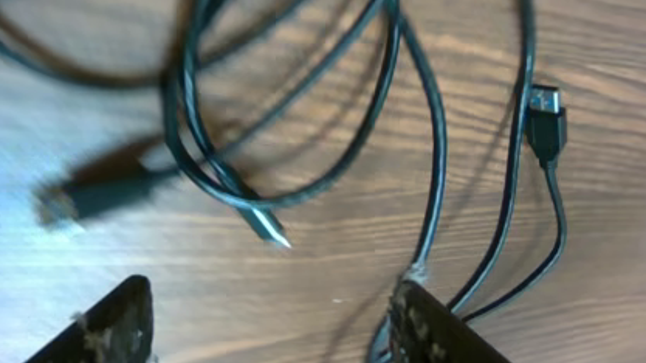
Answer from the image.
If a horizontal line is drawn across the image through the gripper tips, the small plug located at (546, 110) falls above it.
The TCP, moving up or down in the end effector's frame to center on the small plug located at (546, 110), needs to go 3 centimeters down.
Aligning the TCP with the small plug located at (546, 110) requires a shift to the right.
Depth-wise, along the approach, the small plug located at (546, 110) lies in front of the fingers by 15 centimeters.
